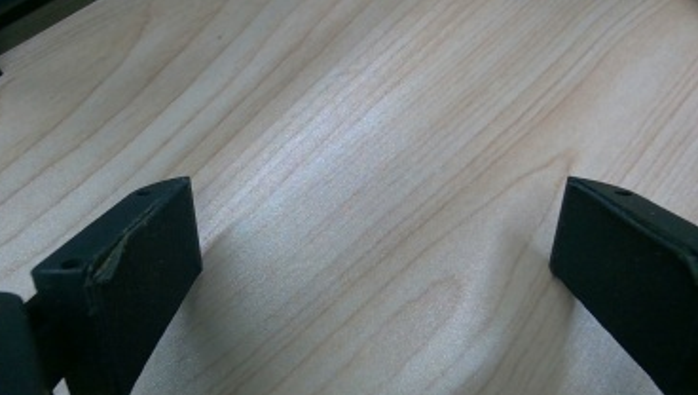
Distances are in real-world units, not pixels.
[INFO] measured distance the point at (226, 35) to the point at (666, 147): 7 inches.
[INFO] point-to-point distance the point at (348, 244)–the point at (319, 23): 4 inches.
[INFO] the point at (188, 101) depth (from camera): 6 inches.
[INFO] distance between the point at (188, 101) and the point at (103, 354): 4 inches.
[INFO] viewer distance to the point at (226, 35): 6 inches.
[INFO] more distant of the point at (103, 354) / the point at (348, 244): The point at (348, 244).
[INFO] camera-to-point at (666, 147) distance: 6 inches.
